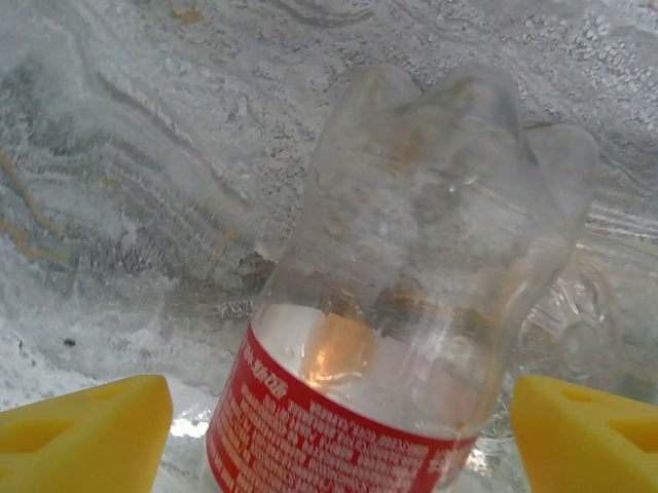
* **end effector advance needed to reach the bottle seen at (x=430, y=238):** 0.046 m.
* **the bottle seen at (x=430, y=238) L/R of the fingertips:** Right.
